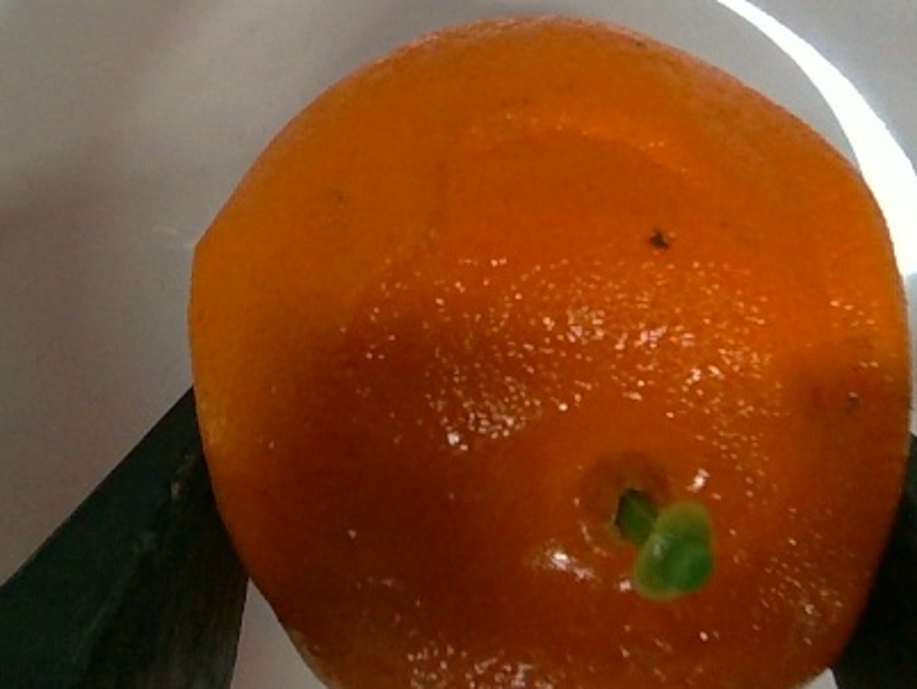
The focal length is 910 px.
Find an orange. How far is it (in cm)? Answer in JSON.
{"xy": [555, 391], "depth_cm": 6.7}
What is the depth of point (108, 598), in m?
0.06
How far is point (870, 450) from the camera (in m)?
0.07
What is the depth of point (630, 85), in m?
0.07
